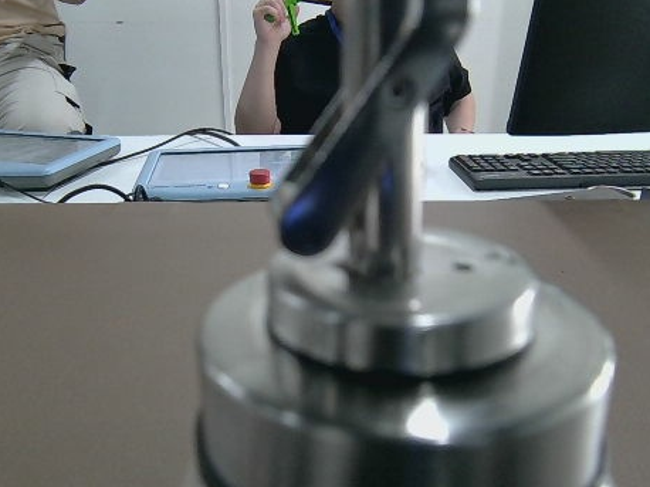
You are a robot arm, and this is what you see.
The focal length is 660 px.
(1) what is distance of point x=329, y=137 to the camera
Give it in m. Roughly is fine.
Solution: 0.18
(2) what is distance of point x=548, y=318 to the camera
Give it in m. Roughly is fine.
Solution: 0.25
(3) what is distance of point x=119, y=247 to the camera
Give it in m. Roughly is fine.
Solution: 0.52
(4) what is distance of point x=16, y=247 to the camera
Give it in m. Roughly is fine.
Solution: 0.52
(5) what is distance of point x=102, y=226 to the camera
Give it in m. Roughly is fine.
Solution: 0.56
